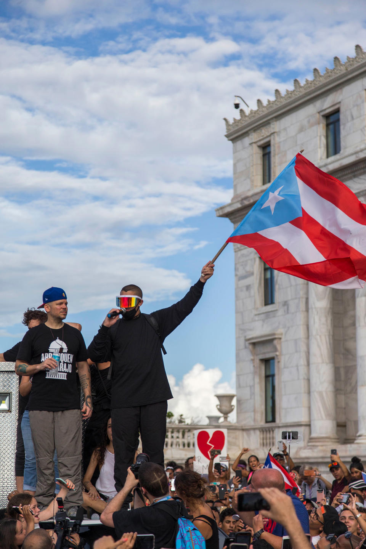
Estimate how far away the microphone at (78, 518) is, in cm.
495.3
